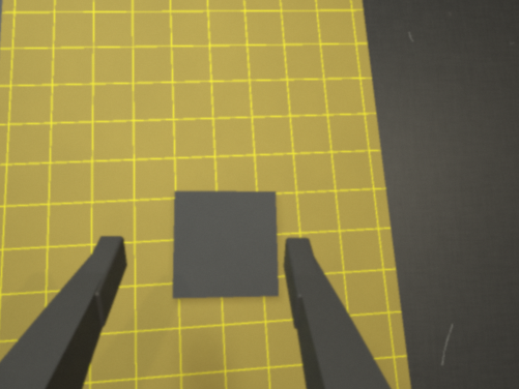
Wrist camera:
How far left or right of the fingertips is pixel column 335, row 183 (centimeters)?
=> For pixel column 335, row 183: 7 cm right.
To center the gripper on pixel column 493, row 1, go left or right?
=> Right!
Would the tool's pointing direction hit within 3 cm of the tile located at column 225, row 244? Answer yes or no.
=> no
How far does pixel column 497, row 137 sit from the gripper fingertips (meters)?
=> About 0.22 m from pixel column 497, row 137.
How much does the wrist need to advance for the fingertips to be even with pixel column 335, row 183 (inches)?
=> Pixel column 335, row 183 is 4 in ahead.
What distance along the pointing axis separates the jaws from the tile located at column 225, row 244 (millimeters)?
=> The tile located at column 225, row 244: 65 mm.
